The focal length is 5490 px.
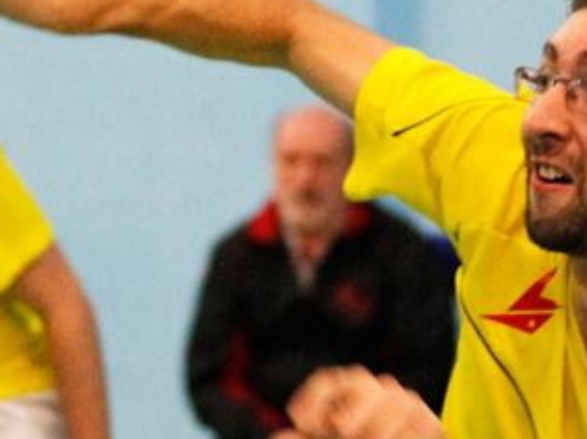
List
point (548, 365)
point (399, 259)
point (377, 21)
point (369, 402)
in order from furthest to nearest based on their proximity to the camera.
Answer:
point (377, 21), point (399, 259), point (548, 365), point (369, 402)

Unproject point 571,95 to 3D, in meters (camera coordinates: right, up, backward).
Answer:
(0.36, 0.16, -7.16)

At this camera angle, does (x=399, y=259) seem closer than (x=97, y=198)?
Yes

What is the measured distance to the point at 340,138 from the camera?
15.4 metres

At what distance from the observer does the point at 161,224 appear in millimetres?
19836

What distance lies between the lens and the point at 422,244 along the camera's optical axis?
1556 cm

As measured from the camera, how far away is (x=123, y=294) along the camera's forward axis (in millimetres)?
19999

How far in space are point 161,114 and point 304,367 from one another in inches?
172

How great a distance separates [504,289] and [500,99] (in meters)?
0.35

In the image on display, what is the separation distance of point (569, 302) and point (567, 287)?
2cm

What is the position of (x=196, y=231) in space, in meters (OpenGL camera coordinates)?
(-0.35, -0.04, -19.68)

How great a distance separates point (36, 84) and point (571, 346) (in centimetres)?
1305

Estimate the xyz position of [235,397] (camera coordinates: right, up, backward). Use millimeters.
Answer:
(-164, -507, -15642)

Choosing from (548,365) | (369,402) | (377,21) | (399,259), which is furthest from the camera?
(377,21)

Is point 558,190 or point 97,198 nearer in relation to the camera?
point 558,190

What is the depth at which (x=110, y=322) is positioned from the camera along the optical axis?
2010 cm

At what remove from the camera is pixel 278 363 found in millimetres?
15647

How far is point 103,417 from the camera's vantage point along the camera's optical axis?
32.8ft

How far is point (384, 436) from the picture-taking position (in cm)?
609

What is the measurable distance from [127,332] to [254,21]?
1224cm

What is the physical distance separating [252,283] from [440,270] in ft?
1.89

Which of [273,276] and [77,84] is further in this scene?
[77,84]

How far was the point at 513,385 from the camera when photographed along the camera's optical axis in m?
7.45
